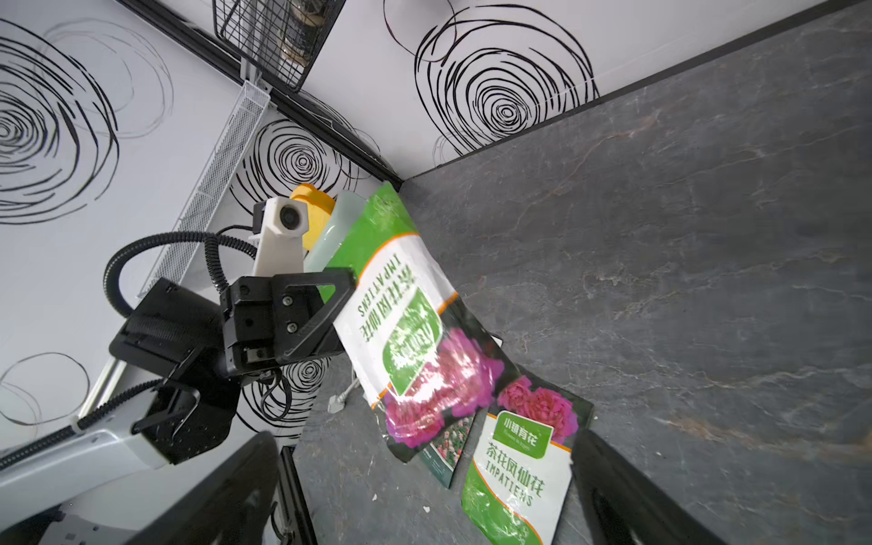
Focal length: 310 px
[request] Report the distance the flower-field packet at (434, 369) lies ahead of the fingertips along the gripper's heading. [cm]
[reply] about 7.3 centimeters
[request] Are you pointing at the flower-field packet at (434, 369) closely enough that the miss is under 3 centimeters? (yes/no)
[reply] no
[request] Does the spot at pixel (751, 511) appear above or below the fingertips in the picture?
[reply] below
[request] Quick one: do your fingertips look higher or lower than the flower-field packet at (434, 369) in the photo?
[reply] lower
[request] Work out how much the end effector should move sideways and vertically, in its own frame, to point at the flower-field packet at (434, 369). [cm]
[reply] right: 0.3 centimeters; down: 4.0 centimeters
